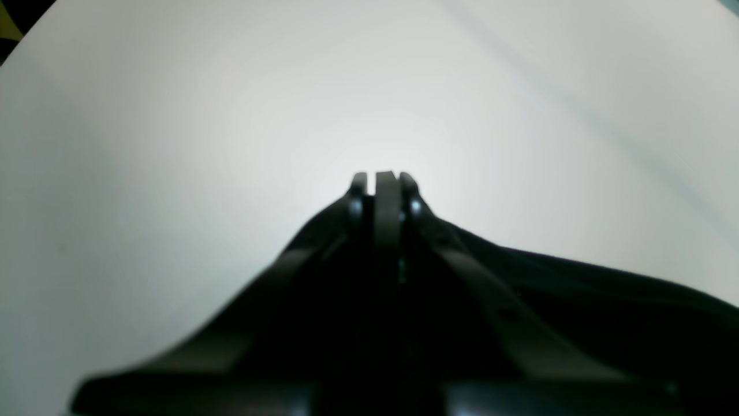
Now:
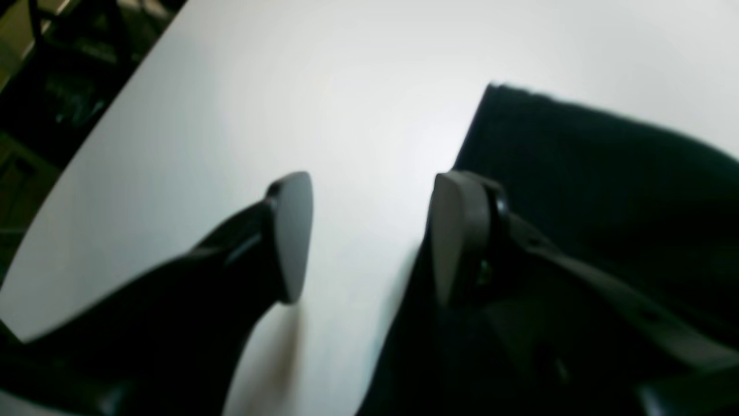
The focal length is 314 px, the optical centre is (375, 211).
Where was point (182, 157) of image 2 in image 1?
out of view
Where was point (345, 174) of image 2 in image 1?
out of view
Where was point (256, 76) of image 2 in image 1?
out of view
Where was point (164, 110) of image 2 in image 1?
out of view
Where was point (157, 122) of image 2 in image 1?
out of view
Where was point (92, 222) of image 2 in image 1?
out of view
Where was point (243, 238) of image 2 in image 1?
on the gripper
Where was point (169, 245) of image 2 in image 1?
out of view
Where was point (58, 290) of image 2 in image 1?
out of view
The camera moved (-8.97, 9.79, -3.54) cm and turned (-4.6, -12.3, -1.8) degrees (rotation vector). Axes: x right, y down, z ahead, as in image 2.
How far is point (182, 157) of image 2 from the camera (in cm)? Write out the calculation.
Same point in image 1: out of view, so can't triangulate
Depth by eye ≈ 21.4 cm
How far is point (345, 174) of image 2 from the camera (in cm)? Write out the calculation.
Same point in image 1: out of view, so can't triangulate
Depth by eye ≈ 19.3 cm
